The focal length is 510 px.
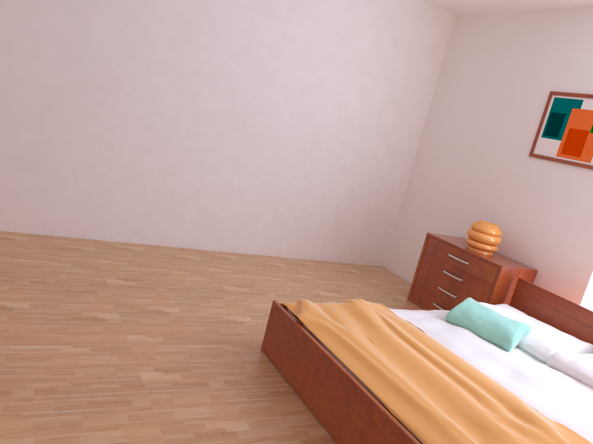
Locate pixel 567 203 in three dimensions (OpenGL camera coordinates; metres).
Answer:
(1.99, 0.13, -3.77)

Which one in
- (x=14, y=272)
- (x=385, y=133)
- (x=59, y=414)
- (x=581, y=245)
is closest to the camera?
(x=59, y=414)

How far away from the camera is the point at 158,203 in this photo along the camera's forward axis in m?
4.17

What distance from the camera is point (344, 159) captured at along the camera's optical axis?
4853 mm

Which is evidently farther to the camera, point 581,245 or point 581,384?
point 581,245

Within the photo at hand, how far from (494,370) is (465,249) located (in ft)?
5.14

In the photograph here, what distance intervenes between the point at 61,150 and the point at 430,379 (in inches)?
118

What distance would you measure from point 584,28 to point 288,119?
7.78 feet

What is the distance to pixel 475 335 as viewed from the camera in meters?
3.02

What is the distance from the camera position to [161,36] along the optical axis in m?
3.81

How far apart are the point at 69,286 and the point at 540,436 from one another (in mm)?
2578

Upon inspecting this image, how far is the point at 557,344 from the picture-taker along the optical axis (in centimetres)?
303

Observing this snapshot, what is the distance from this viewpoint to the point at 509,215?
4.18 meters

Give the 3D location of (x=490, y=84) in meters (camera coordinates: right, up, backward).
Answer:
(1.70, 1.21, -4.50)

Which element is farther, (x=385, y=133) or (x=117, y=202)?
(x=385, y=133)

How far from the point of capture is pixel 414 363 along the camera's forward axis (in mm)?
2368

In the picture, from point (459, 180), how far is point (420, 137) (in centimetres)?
73

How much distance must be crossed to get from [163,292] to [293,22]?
2446 millimetres

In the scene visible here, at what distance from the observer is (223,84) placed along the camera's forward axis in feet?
13.5

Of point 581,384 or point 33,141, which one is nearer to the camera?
point 581,384

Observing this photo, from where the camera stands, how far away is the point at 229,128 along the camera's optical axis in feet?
14.0

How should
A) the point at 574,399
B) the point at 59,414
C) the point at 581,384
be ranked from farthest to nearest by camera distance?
the point at 581,384 > the point at 574,399 > the point at 59,414

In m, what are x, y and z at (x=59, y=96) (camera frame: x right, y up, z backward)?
(-1.67, 0.89, -3.62)
